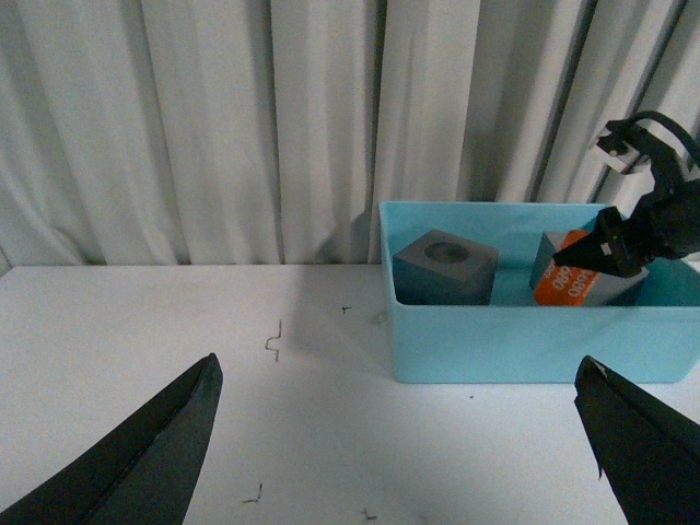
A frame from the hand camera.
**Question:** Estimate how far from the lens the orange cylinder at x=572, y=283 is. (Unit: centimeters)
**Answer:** 45.6 centimeters from the camera.

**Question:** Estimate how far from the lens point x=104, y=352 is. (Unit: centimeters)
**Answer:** 47.9 centimeters from the camera.

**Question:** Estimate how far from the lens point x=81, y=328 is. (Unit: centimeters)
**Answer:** 51.0 centimeters from the camera.

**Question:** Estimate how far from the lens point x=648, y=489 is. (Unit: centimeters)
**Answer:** 7.9 centimeters from the camera.

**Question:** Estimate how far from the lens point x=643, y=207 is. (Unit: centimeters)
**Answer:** 35.1 centimeters from the camera.

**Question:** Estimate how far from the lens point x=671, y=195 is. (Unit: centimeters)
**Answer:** 32.5 centimeters from the camera.

